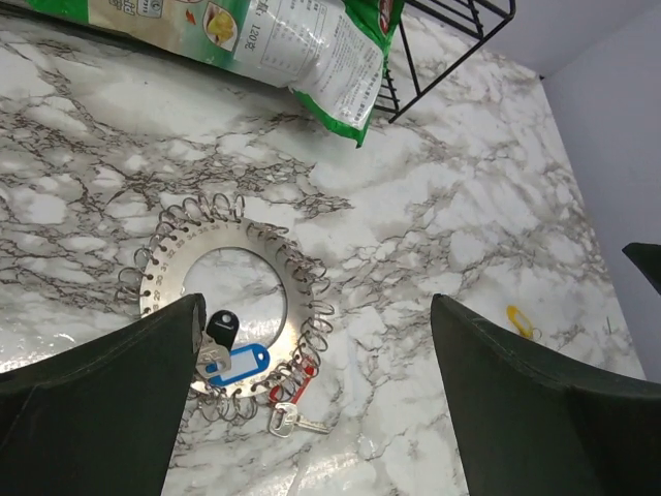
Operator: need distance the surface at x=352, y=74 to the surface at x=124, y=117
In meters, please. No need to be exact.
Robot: I'd say 0.19 meters.
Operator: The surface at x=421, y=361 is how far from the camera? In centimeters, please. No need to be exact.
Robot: Around 40 centimeters.
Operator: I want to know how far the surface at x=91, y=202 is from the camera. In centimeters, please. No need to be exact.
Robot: Close to 28 centimeters.
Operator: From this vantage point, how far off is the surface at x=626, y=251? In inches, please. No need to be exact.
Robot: 16 inches.
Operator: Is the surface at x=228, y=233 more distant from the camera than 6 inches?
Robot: Yes.
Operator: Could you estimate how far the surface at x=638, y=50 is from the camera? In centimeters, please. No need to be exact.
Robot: Looks like 71 centimeters.
